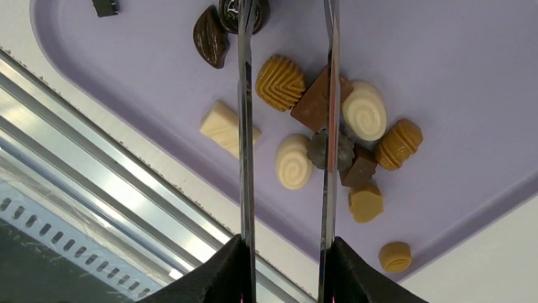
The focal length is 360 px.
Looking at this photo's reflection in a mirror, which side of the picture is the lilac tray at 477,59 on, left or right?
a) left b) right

a

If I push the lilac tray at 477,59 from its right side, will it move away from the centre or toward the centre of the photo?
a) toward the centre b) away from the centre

a

